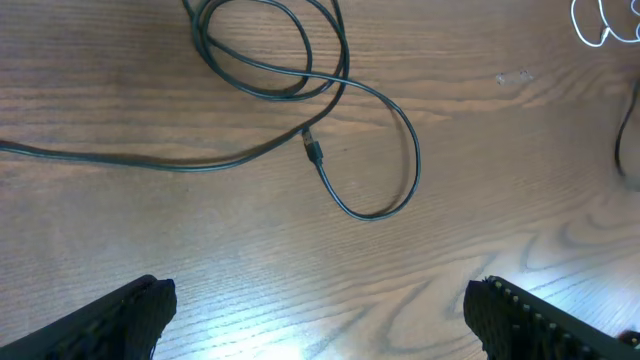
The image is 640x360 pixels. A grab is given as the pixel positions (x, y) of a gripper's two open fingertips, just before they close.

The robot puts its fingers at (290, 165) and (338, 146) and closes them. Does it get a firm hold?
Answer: Yes

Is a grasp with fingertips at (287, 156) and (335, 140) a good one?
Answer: Yes

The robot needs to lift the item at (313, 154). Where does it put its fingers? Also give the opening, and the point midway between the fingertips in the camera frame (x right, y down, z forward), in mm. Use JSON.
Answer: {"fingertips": [[300, 159], [328, 149]], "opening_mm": 32, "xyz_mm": [-8, -26, 326]}

